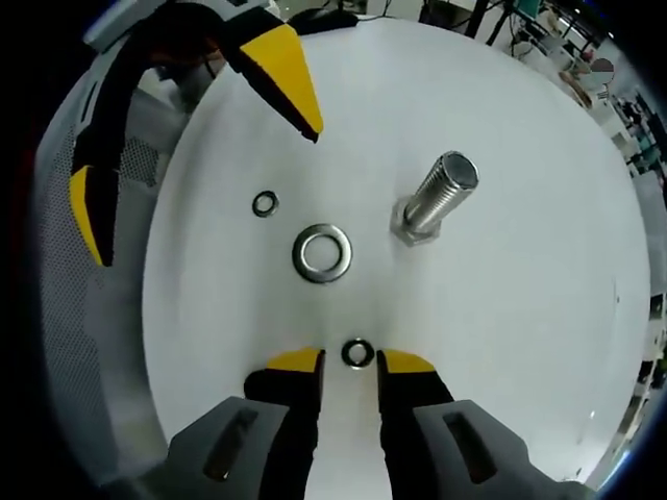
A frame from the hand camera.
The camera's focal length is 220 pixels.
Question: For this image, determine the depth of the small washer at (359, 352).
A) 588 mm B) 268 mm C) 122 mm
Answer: C

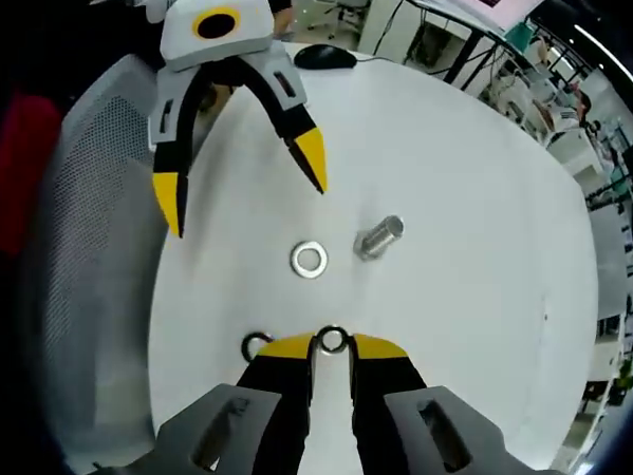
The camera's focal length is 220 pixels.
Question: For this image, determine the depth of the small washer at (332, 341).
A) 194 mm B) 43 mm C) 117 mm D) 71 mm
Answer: A

